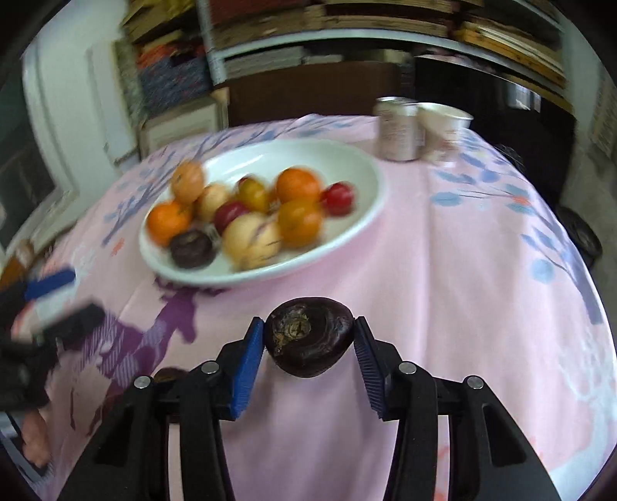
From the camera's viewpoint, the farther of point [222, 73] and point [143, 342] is point [222, 73].
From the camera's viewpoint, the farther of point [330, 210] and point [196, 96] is point [196, 96].
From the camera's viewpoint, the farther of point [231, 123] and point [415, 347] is point [231, 123].
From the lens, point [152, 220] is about 7 inches away.
